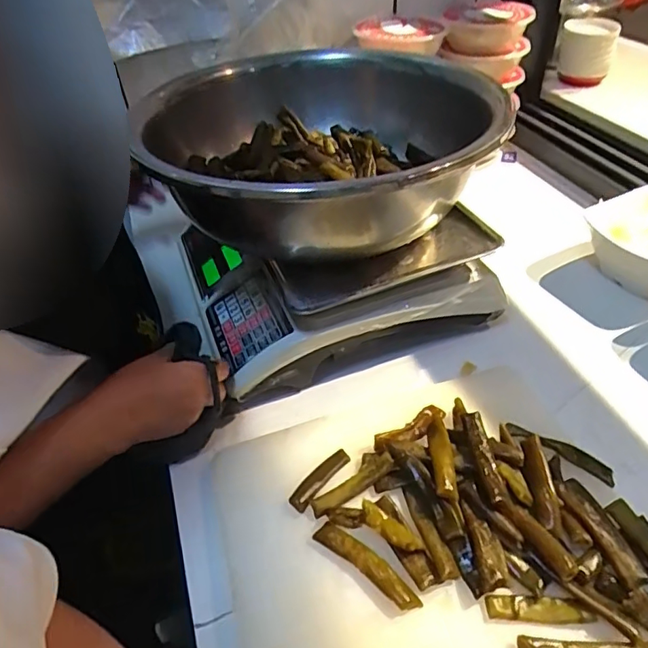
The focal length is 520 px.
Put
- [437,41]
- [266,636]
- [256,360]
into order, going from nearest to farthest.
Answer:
[266,636]
[256,360]
[437,41]

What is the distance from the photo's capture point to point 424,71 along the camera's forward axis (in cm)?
57.1

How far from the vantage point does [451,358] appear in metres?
0.596

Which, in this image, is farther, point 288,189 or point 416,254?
point 416,254

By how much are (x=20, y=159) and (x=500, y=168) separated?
762mm

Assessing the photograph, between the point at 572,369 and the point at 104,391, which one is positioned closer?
the point at 104,391

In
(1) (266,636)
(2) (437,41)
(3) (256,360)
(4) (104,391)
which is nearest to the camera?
(1) (266,636)

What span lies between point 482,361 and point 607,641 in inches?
11.33

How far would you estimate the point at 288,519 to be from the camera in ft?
1.465

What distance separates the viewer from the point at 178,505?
48.1 centimetres

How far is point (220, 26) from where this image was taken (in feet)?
2.476

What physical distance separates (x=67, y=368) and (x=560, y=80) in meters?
1.090

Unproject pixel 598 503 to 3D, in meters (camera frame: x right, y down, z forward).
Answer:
(0.221, 0.145, 0.422)

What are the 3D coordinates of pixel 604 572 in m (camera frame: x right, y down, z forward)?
(0.210, 0.186, 0.393)

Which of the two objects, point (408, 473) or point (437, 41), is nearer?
point (408, 473)

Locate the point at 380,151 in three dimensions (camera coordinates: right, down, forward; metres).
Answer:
(0.071, -0.217, 0.658)

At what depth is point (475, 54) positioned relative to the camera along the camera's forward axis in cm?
82.0

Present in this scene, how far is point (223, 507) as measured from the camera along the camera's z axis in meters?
0.468

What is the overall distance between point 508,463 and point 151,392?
0.317 metres

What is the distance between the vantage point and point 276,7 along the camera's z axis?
2.679 ft

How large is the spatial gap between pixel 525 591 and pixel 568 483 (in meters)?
0.101

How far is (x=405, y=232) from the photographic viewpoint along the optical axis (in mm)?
513

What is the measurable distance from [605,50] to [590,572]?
3.105 feet
